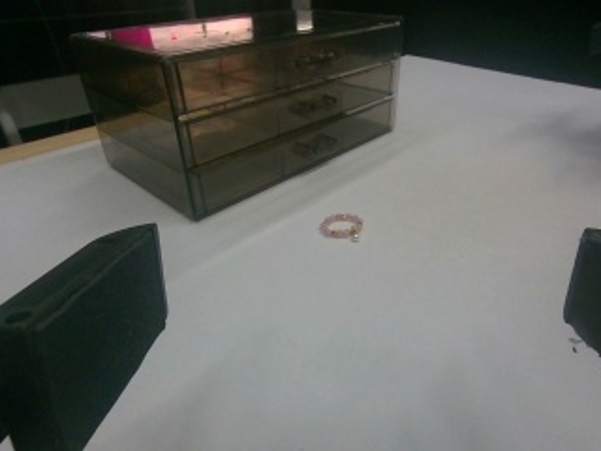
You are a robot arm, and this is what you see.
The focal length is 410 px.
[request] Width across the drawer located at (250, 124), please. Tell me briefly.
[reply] It measures about 1.1 inches.
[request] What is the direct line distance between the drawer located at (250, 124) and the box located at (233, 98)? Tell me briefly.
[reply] About 0.9 inches.
